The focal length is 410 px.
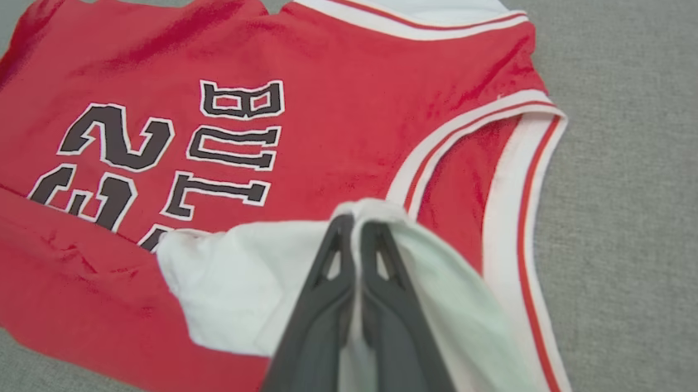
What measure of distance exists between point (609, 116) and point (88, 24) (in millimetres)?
372

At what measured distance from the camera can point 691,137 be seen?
0.18 metres

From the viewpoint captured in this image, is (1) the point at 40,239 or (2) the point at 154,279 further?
(1) the point at 40,239

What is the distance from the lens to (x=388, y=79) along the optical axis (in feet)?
0.76

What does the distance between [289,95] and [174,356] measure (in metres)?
0.15

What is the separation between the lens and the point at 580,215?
6.94 inches

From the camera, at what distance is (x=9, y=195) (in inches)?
9.11

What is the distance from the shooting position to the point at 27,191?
246 millimetres

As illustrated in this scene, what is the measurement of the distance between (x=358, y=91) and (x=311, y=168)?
56 mm

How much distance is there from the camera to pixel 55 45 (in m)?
0.32

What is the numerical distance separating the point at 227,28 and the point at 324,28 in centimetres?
6.5

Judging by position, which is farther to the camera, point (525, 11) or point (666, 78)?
point (525, 11)

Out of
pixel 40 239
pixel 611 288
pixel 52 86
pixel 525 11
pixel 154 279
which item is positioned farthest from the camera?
pixel 52 86

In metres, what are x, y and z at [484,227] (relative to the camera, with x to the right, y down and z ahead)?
(0.060, 0.014, 0.177)

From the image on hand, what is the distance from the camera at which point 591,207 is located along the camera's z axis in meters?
0.18

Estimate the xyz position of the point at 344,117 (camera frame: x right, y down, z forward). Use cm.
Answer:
(-0.3, -4.3, 22.2)

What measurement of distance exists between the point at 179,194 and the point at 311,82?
9.6cm

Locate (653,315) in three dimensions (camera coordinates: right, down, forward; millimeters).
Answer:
(120, 47, 152)

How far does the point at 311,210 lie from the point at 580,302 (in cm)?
12.3

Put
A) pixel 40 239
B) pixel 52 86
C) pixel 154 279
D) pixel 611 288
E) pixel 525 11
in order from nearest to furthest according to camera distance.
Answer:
pixel 611 288 < pixel 154 279 < pixel 40 239 < pixel 525 11 < pixel 52 86

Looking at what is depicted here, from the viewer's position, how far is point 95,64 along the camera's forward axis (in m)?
0.28

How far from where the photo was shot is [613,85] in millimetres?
208

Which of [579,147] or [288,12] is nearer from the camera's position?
[579,147]
